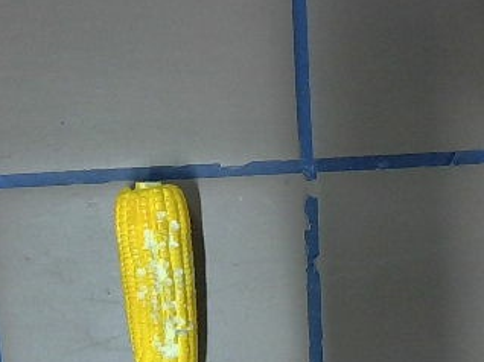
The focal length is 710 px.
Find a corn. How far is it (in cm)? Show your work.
Location: (152, 221)
Opposite edges: (126, 314), (196, 306)
Apparent size = √((196 − 126)² + (314 − 306)²) = 70 px
True size ≈ 4.7 cm
Depth = focal length × true size ÷ apparent size = 710 × 4.7 ÷ 70 = 47.7 cm
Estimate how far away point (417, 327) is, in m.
0.514
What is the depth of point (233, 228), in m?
0.507
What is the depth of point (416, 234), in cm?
50.5
